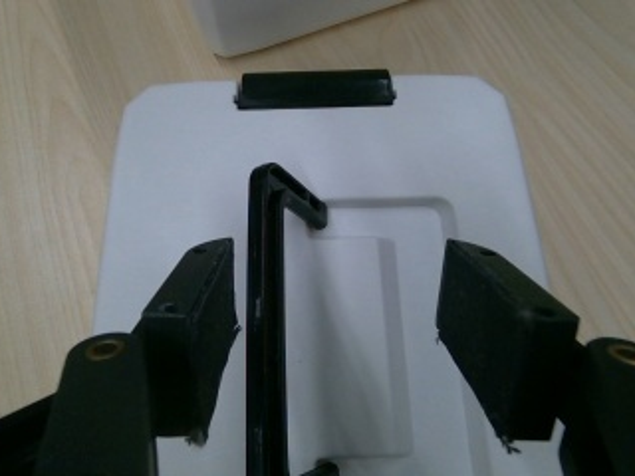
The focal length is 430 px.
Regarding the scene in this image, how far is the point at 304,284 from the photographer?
0.17 m

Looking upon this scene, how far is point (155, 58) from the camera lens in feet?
0.75

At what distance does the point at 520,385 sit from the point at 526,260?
0.11m

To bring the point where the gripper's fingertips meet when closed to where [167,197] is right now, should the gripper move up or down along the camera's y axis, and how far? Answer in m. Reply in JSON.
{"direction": "up", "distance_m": 0.025}

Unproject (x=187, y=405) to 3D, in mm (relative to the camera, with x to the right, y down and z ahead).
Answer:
(-23, 29, 74)

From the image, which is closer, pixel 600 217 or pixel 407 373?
pixel 407 373

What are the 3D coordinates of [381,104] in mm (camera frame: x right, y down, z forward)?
(28, -59, 191)

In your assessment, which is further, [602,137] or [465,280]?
[602,137]

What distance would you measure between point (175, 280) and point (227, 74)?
176 mm

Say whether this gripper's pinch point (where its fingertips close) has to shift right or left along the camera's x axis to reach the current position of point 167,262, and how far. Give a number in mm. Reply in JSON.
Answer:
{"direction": "left", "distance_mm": 62}

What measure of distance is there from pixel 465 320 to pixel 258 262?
0.05 meters

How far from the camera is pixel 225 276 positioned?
0.09 meters

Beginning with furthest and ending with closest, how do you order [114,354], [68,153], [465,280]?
1. [68,153]
2. [465,280]
3. [114,354]

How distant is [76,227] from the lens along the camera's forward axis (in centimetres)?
20.0

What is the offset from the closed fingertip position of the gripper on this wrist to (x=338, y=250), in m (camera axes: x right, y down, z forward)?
(0.005, -0.003, 0.058)

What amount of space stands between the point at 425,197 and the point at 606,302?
0.10m

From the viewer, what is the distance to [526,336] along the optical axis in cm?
7.2

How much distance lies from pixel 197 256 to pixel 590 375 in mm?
74

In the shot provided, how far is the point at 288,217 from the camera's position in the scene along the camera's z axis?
0.17 m

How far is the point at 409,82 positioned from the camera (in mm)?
196

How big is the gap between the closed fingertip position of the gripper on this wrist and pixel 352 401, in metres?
0.07

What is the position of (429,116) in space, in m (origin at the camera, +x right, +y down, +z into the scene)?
(0.049, -0.053, 0.191)

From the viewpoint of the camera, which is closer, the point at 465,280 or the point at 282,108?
the point at 465,280

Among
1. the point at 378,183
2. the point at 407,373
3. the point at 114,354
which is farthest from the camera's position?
the point at 378,183

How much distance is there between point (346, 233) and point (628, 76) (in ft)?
0.61

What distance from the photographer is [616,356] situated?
2.77 inches

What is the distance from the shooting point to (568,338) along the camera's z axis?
0.07m
